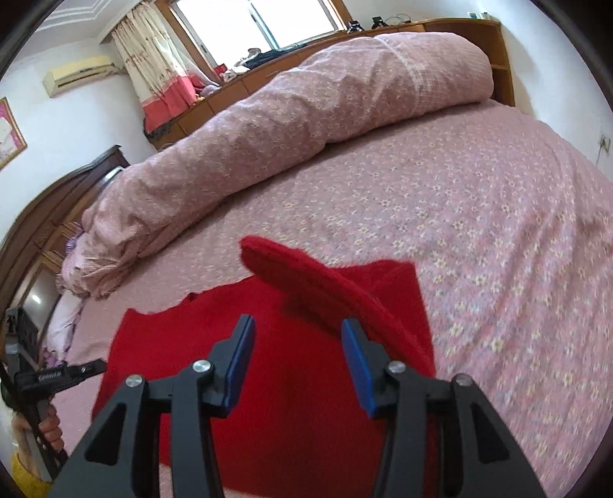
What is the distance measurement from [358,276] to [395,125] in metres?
0.36

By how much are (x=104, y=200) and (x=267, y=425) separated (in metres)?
0.76

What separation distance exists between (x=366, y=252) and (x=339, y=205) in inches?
3.69

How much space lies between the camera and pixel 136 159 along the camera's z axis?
1.71 meters

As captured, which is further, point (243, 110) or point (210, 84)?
point (210, 84)

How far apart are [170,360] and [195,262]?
0.20 meters

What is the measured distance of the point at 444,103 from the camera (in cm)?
32.3

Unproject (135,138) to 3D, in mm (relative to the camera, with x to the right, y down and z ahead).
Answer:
(-1615, -1240, 1698)

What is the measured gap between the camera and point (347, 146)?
0.40 metres

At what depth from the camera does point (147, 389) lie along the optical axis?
0.06 metres

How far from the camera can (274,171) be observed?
1.370 ft

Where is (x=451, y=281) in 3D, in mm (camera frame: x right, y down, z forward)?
(134, 17, 171)

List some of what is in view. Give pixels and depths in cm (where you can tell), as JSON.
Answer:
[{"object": "sweater", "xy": [267, 363], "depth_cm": 18.0}, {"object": "rolled pink quilt", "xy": [306, 126], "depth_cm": 35.5}, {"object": "wooden headboard", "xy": [46, 214]}]

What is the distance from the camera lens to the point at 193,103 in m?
1.69

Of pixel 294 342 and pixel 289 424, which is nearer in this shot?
pixel 289 424

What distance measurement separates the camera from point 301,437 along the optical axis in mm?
133

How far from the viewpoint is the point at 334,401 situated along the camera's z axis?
0.14 m

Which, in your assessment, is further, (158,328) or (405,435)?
(158,328)
